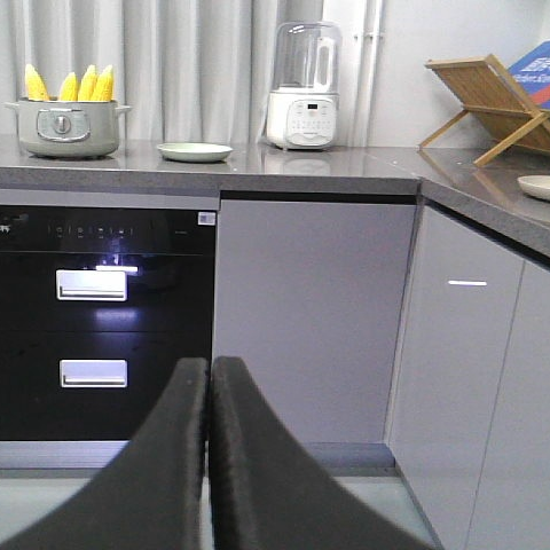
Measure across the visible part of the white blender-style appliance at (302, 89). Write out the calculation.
Real span ≈ 36.5 cm
Opposite edges: (300, 148), (306, 22)
Span in the image = √((306 − 300)² + (148 − 22)²) = 126 px
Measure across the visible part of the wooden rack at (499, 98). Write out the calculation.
Real span ≈ 21.8 cm
Opposite edges: (498, 154), (501, 64)
Span in the image = √((501 − 498)² + (154 − 64)²) = 90 px
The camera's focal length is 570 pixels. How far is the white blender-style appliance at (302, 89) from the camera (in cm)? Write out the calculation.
Depth = focal length × real span / span in the image = 570 × 36.5 / 126 = 165.1 cm
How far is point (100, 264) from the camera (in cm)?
131.5
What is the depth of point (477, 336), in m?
1.05
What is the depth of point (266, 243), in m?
1.30
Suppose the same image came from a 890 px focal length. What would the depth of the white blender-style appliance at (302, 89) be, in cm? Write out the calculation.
Depth = focal length × real span / span in the image = 890 × 36.5 / 126 = 257.8 cm
